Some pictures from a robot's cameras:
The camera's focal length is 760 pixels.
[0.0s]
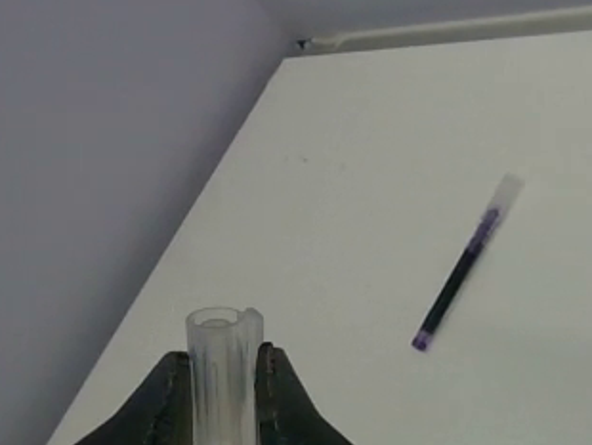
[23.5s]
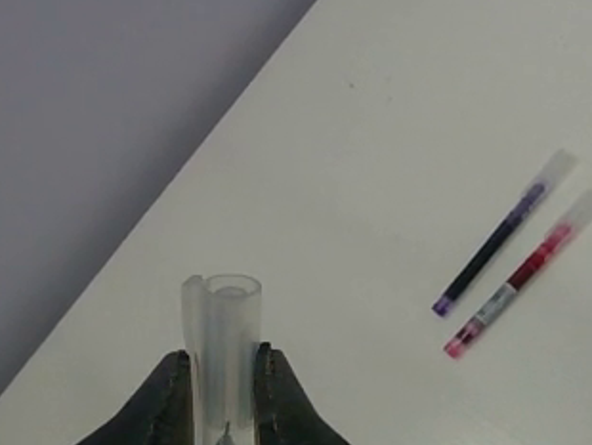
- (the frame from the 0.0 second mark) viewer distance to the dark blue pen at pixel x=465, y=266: 51.0 cm
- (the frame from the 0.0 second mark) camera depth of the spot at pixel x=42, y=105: 69.8 cm
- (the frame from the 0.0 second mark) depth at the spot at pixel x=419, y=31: 72.1 cm
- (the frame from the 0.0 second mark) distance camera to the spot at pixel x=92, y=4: 71.9 cm
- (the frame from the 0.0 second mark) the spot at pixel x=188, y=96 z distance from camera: 79.6 cm
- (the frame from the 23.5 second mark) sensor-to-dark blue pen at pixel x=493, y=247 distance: 51.1 cm
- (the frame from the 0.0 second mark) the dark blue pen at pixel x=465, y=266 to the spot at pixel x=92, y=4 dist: 43.9 cm
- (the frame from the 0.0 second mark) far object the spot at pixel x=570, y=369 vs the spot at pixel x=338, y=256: the spot at pixel x=338, y=256
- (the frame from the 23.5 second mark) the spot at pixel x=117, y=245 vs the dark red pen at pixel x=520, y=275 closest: the dark red pen at pixel x=520, y=275
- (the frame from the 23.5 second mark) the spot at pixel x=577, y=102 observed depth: 54.4 cm
